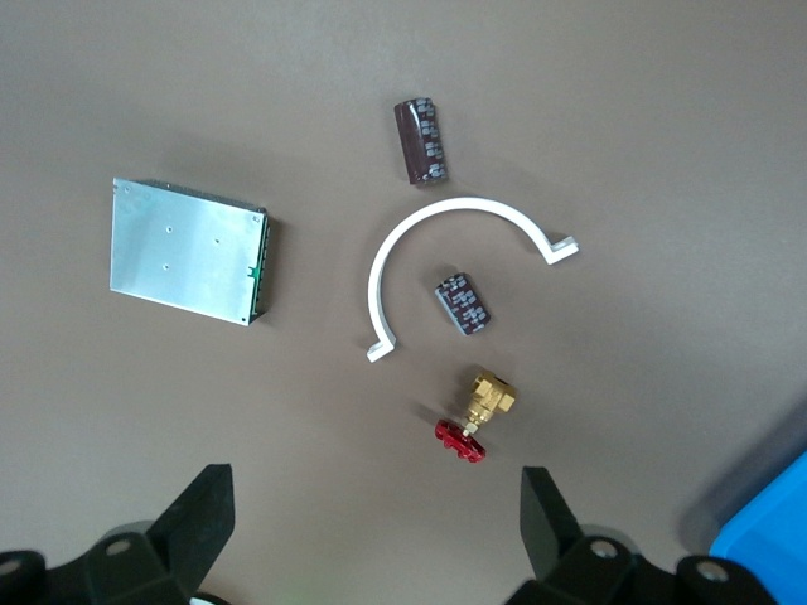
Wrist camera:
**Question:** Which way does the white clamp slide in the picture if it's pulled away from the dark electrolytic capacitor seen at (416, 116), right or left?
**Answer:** right

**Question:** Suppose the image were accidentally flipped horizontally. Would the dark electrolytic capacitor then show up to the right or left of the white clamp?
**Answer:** right

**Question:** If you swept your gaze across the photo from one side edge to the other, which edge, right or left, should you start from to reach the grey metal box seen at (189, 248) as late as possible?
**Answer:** right

